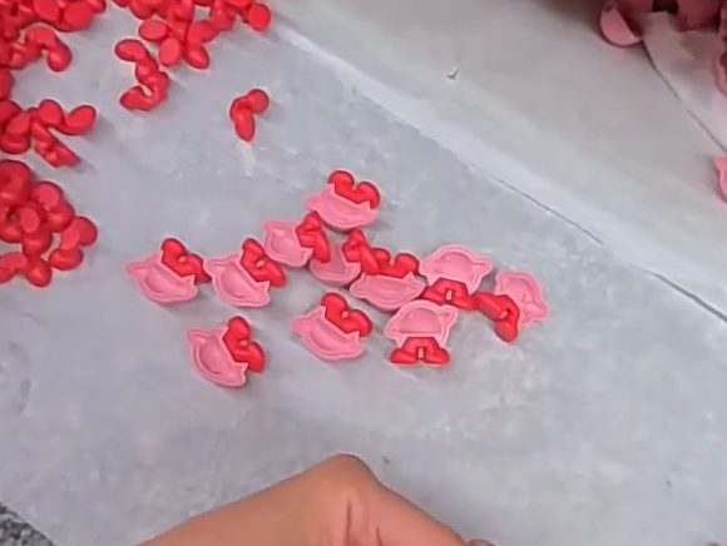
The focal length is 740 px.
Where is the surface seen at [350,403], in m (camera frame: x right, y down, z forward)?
(-0.007, 0.069, 0.389)

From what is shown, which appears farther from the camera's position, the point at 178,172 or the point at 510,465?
the point at 178,172

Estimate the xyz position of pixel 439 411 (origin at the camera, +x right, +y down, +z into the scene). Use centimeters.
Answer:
(4.0, 7.4, 39.5)

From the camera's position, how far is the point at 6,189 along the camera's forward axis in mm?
402

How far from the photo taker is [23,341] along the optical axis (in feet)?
1.28

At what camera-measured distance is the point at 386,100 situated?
446 millimetres

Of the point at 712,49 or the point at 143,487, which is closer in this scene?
the point at 143,487

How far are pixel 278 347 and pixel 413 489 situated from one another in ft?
0.33

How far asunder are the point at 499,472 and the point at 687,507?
100 millimetres

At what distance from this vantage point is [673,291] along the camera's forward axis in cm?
42.1

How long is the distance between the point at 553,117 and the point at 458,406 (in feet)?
0.58

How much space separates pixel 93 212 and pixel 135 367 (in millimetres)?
94

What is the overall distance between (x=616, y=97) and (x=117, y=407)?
33.0cm

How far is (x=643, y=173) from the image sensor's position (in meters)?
0.43

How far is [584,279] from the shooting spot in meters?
0.42

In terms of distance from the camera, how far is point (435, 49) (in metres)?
0.44

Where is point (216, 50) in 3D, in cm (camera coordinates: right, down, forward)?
(-9.0, -13.5, 45.1)

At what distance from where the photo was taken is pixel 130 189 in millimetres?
424

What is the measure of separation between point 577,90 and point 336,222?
0.533ft

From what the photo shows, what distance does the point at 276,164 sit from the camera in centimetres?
43.2
